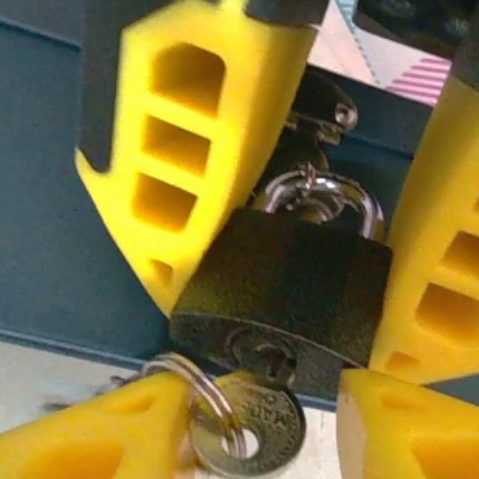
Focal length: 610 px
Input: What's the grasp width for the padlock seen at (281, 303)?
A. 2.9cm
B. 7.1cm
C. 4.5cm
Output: A
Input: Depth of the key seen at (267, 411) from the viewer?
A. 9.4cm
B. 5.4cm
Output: A
